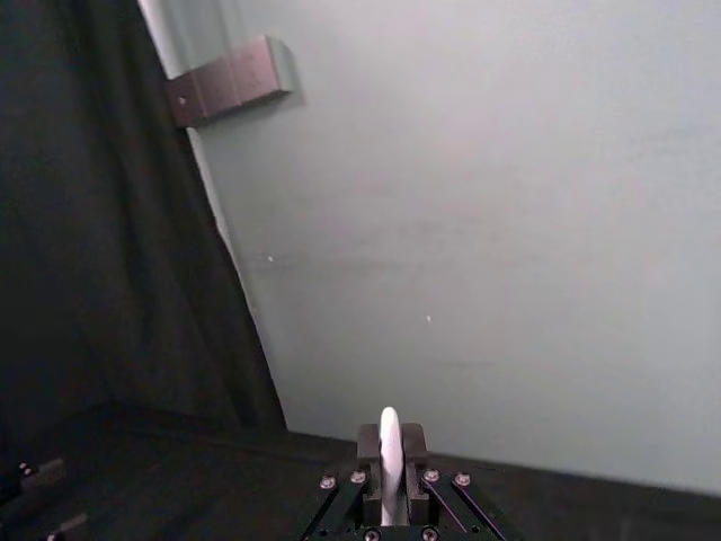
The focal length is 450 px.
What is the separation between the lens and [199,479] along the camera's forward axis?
0.55 meters

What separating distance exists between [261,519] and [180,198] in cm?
63.1

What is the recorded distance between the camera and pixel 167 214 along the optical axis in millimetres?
877

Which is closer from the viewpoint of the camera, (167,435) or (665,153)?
(665,153)

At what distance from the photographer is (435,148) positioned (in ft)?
2.26

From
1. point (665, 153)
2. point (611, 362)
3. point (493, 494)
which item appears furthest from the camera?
point (611, 362)

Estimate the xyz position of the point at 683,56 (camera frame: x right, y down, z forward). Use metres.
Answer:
(0.383, -0.254, 0.521)

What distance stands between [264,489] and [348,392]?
0.44 metres

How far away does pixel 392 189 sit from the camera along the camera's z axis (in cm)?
74.3

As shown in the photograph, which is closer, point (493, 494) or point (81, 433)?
point (493, 494)

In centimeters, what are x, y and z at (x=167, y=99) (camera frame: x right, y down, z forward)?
(-37.0, -32.9, 84.7)

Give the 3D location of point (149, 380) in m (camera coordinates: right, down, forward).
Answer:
(-0.428, 0.223, 0.897)

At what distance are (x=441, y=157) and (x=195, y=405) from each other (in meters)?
0.72

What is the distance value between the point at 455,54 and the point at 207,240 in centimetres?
57.9

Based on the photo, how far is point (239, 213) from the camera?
36.07 inches

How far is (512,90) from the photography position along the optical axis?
613 millimetres

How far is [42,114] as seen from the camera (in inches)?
28.84

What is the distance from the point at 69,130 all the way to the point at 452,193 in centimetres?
66.3

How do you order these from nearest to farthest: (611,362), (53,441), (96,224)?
1. (611,362)
2. (53,441)
3. (96,224)

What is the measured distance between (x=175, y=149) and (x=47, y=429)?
55.2cm

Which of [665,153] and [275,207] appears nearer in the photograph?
[665,153]

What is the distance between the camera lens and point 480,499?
0.12 meters

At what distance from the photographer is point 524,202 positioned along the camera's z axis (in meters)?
0.65
